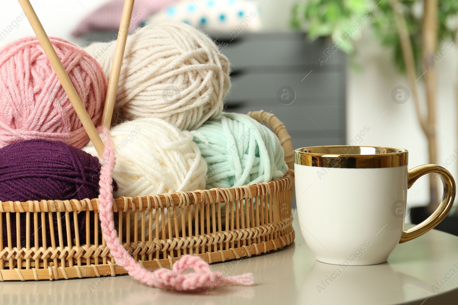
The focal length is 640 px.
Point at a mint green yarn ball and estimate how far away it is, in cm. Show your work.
Position in the image: (239, 151)
Edges: (190, 131), (286, 168)
Apparent size = sqrt((286 - 190)**2 + (168 - 131)**2) = 103 px
Physical size ~ 8.9 cm
Distance from the camera = focal length * physical size / apparent size = 640 * 8.9 / 103 = 55.3 cm
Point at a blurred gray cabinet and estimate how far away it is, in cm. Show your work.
Position in the image: (279, 71)
Edges: (89, 33), (343, 106)
Apparent size = sqrt((343 - 89)**2 + (106 - 33)**2) = 264 px
Physical size ~ 63.5 cm
Distance from the camera = focal length * physical size / apparent size = 640 * 63.5 / 264 = 153.9 cm
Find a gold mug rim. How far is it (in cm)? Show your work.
Position in the image: (351, 157)
Edges: (294, 156), (407, 157)
Apparent size = sqrt((407 - 294)**2 + (157 - 156)**2) = 113 px
Physical size ~ 8.6 cm
Distance from the camera = focal length * physical size / apparent size = 640 * 8.6 / 113 = 48.7 cm
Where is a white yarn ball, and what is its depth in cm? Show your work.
Position in the image: (169, 75)
Edges: (86, 49), (228, 90)
Apparent size = sqrt((228 - 86)**2 + (90 - 49)**2) = 148 px
Physical size ~ 13.0 cm
Distance from the camera = focal length * physical size / apparent size = 640 * 13.0 / 148 = 56.2 cm
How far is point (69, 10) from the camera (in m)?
1.336
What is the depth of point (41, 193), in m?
0.474
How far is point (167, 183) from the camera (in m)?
0.513
